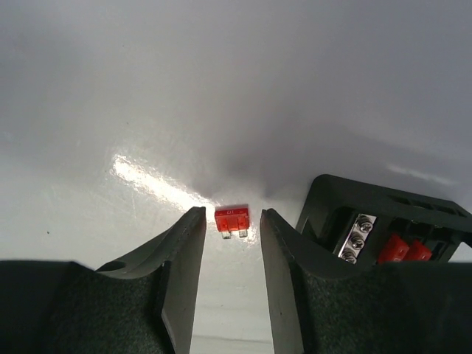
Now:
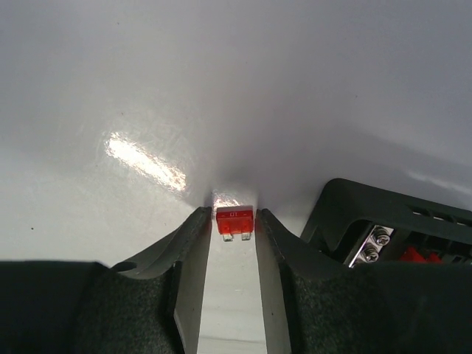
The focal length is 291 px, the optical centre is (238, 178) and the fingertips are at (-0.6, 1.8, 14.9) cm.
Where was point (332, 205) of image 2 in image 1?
[319, 197]
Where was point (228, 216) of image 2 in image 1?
[225, 214]
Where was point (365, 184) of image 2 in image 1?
[349, 178]
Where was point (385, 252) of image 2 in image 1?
[370, 240]
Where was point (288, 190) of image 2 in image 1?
[280, 187]
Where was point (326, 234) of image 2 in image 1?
[314, 226]
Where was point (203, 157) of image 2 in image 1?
[201, 160]
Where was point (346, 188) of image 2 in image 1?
[331, 183]
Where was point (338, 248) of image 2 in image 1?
[328, 238]
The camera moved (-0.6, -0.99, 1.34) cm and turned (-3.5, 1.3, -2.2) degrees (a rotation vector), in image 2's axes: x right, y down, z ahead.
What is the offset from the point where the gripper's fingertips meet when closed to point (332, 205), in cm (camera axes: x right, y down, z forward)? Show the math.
Match in image 1: (319, 197)
Lens distortion: small
With the camera's turn undone = (319, 197) rotated by (3.5, -1.3, 2.2) degrees = (311, 182)
Parallax in y = 182 - 205 = -23 px
Pixels from centre = 182 - 178 = 4 px
Depth = (focal length * move down - pixels from centre * move ahead) / parallax = (291 * (-0.99) - 4 * 1.34) / (-23) = (-288.09 - 5.36) / (-23) = -293.45 / (-23) = 12.8 cm
Right of the camera = (x - centre x) * depth / focal length = (332 - 238) * 12.8 / 291 = 4.1 cm
Down from the camera = (y - centre y) * depth / focal length = (205 - 178) * 12.8 / 291 = 1.2 cm
From the fingertips = (right, down, depth) - fingertips = (4.1, 1.2, 12.8) - (-0.6, 1.8, 14.9) = (4.7, -0.6, -2.1) cm
Between the fingers? no
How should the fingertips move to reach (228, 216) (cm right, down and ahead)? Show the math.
Match in image 1: (225, 214)
Lens distortion: small
With the camera's turn undone = (225, 214) rotated by (3.5, -1.3, 2.2) degrees = (217, 195)
Parallax in y = 195 - 216 = -21 px
Pixels from centre = 195 - 178 = 17 px
Depth = (focal length * move down - pixels from centre * move ahead) / parallax = (291 * (-0.99) - 17 * 1.34) / (-21) = (-288.09 - 22.78) / (-21) = -310.87 / (-21) = 14.8 cm
Right of the camera = (x - centre x) * depth / focal length = (228 - 238) * 14.8 / 291 = -0.5 cm
Down from the camera = (y - centre y) * depth / focal length = (216 - 178) * 14.8 / 291 = 1.9 cm
From the fingertips = (right, down, depth) - fingertips = (-0.5, 1.9, 14.8) - (-0.6, 1.8, 14.9) = (0.1, 0.1, -0.1) cm
Between the fingers? yes
